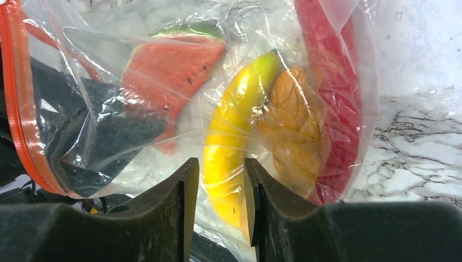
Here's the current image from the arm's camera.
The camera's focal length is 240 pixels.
When pixel columns are numbered from the right, which object has the smaller column index, the watermelon slice near (170, 65) or the yellow plastic banana near (249, 87)?
The yellow plastic banana
Seen from the camera, does reaching the watermelon slice near (170, 65) from its right put the hand between the yellow plastic banana near (249, 87) and the watermelon slice near (170, 65)?
Yes
